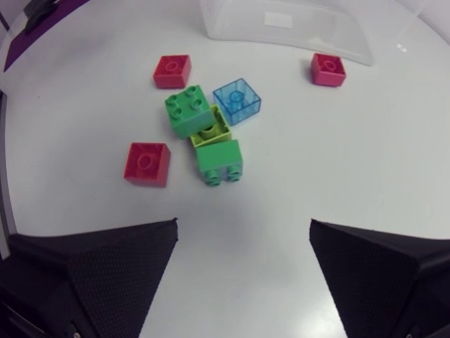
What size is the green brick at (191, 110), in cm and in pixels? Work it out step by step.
Physical size: about 3.1 cm
Edge pixels: (170, 121), (207, 102)
Apparent size = sqrt((207 - 170)^2 + (121 - 102)^2) = 42 px
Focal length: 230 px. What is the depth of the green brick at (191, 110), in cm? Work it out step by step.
Distance = focal length * physical size / apparent size = 230 * 3.1 / 42 = 17.0 cm
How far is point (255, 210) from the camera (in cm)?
17.9
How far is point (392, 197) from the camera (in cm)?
18.5
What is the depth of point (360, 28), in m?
0.28
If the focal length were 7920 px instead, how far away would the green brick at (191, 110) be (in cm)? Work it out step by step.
Distance = focal length * physical size / apparent size = 7920 * 3.1 / 42 = 584.6 cm
